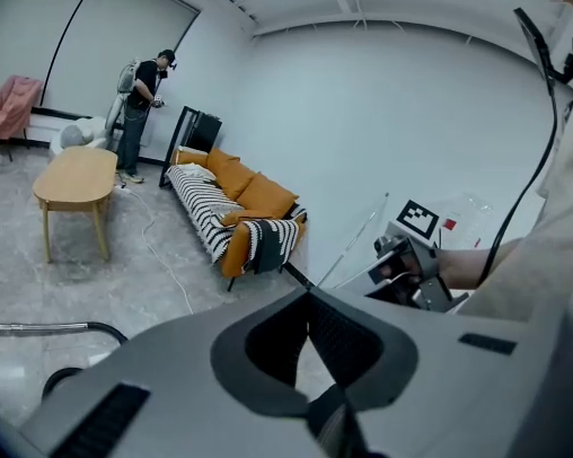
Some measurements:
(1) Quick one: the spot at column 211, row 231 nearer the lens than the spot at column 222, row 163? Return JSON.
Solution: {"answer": true}
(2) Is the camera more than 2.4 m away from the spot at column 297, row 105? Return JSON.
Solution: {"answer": false}
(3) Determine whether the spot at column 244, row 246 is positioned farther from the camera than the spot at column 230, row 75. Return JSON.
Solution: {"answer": false}
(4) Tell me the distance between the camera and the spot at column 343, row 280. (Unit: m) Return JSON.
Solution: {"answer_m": 1.35}
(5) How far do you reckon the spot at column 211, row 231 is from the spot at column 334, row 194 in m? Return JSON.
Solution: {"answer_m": 0.98}
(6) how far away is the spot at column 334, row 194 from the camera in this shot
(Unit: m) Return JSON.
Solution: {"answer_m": 1.35}
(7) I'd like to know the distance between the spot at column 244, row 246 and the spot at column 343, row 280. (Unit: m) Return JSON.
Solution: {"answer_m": 0.85}
